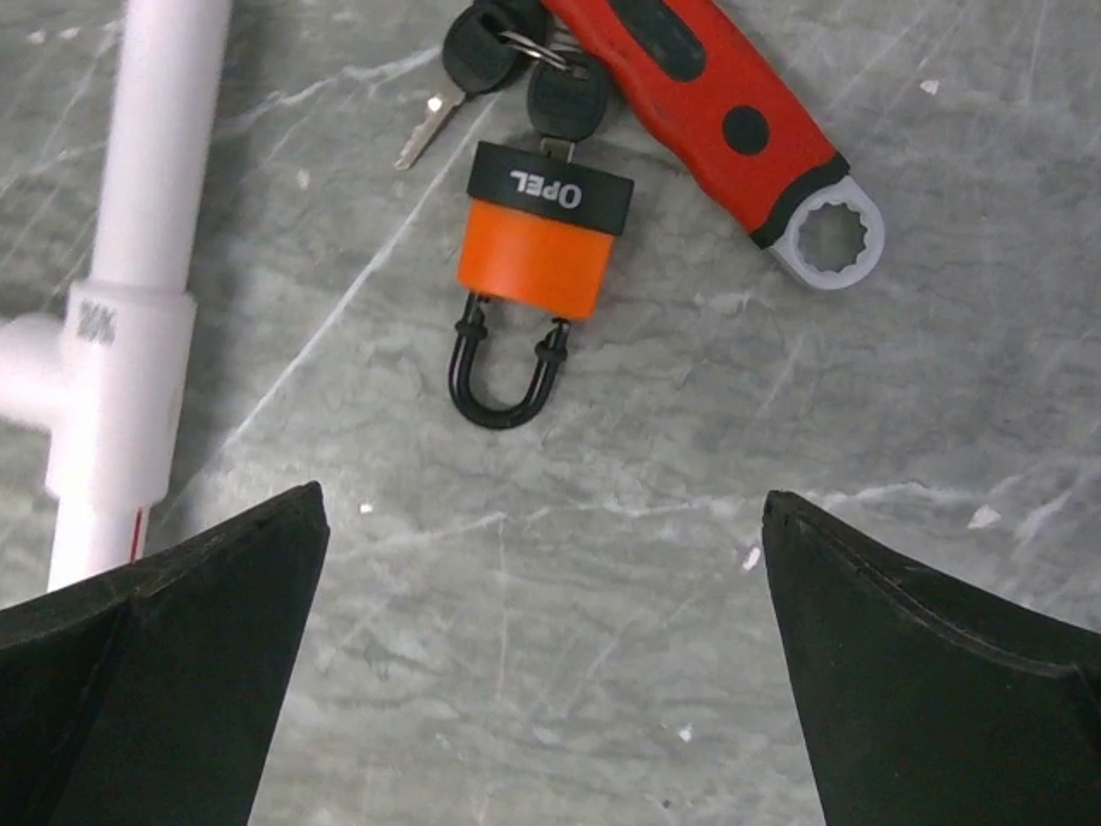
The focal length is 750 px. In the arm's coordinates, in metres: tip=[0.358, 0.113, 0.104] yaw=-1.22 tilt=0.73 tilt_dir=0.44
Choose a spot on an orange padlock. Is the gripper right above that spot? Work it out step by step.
Orange padlock: at (547, 210)
Spot straight below the gripper: (577, 424)
Gap right in the image ≈ -0.006 m
Gap up in the image ≈ 0.064 m
Image right, in the arm's axes = (cos(yaw), sin(yaw)) = (cos(-1.22), sin(-1.22)) = (0.344, -0.939)
Image up, in the arm's axes = (-sin(yaw), cos(yaw)) = (0.939, 0.344)
Move = gap right × image right + gap up × image up = -0.006 × (0.344, -0.939) + 0.064 × (0.939, 0.344) = (0.058, 0.028) m
Target = tip + move = (0.358, 0.113) + (0.058, 0.028) = (0.416, 0.141) m
Length of the move = √(0.058² + 0.028²) = 0.064 m
Lined up (within 0.02 m)? 0.064 ≥ 0.02, so no
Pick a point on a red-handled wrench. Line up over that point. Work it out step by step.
Red-handled wrench: at (714, 104)
Spot straight below the gripper: (577, 424)
Gap right in the image ≈ 0.040 m
Gap up in the image ≈ 0.094 m
Image right, in the arm's axes = (cos(yaw), sin(yaw)) = (cos(-1.22), sin(-1.22)) = (0.344, -0.939)
Image up, in the arm's axes = (-sin(yaw), cos(yaw)) = (0.939, 0.344)
Move = gap right × image right + gap up × image up = 0.040 × (0.344, -0.939) + 0.094 × (0.939, 0.344) = (0.102, -0.005) m
Target = tip + move = (0.358, 0.113) + (0.102, -0.005) = (0.460, 0.108) m
Length of the move = √(0.102² + (-0.005)²) = 0.102 m
Already lined up (within 0.02 m)? 0.102 ≥ 0.02, so no
